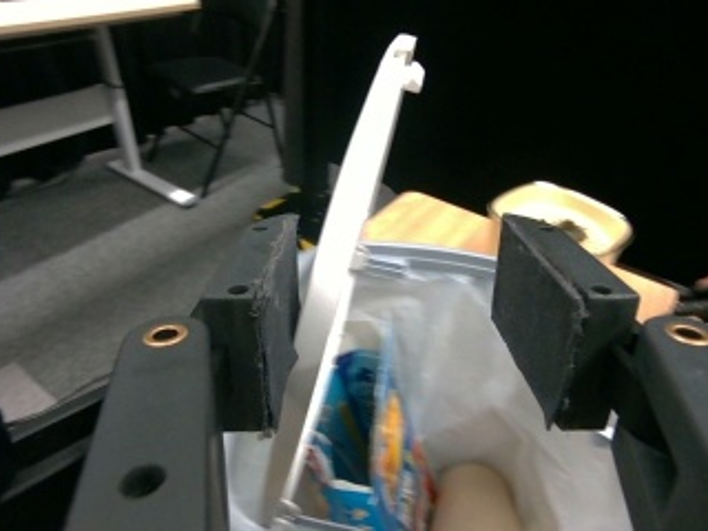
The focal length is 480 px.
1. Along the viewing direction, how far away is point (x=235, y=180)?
Point (x=235, y=180) sits about 2175 mm away.
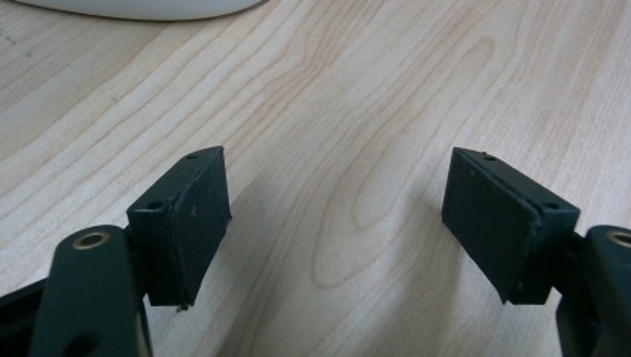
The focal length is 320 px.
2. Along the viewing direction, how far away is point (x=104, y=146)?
Point (x=104, y=146) sits about 114 mm away.
